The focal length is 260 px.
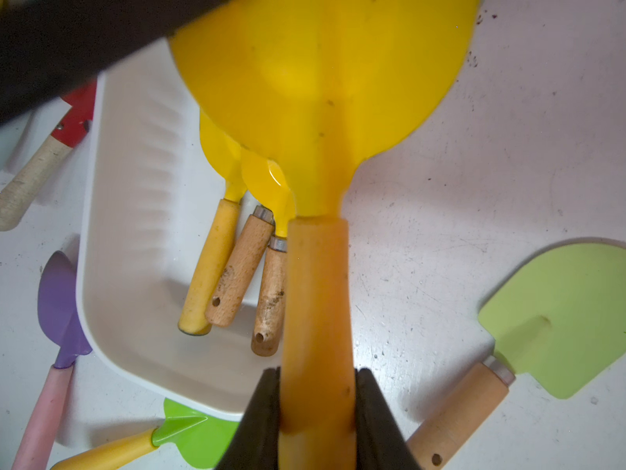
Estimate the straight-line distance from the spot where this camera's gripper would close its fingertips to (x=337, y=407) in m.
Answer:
0.03

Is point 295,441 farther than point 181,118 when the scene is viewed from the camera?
No

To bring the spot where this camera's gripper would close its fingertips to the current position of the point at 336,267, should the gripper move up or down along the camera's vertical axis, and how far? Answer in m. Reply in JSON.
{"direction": "up", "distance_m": 0.041}

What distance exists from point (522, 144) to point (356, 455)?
20.4 centimetres

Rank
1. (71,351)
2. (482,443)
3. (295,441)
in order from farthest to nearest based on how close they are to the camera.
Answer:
(71,351) > (482,443) > (295,441)

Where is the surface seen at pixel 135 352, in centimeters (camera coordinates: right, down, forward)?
(-12.8, 7.9, 19.4)

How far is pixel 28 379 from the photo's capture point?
29.4 cm

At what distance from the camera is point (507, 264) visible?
18.3 cm

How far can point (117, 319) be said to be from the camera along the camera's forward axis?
0.20 metres

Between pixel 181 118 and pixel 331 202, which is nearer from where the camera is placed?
pixel 331 202

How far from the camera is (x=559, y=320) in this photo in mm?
176

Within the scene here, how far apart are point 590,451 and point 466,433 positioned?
91mm

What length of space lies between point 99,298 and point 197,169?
4.55 inches

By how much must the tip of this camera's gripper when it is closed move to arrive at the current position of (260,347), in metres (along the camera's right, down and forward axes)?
(-0.045, 0.032, 0.112)

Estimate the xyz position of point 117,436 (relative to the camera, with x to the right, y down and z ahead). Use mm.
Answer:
(-196, 189, 272)

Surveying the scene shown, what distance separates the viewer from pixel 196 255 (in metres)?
0.24

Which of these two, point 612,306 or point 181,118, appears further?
point 181,118

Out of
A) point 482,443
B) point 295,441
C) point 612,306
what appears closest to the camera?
point 295,441

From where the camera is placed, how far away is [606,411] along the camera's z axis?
0.577 ft

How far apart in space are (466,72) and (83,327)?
313 millimetres

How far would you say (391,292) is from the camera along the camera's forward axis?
7.98 inches

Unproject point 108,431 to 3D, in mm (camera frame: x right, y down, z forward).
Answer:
(-207, 186, 275)

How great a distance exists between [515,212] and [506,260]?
3.2 centimetres

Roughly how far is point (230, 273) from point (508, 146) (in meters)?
0.22

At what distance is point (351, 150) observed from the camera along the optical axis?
8.3 centimetres

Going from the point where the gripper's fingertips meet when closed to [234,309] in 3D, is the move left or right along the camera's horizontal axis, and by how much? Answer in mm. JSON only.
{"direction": "left", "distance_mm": 64}

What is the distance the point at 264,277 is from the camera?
0.20m
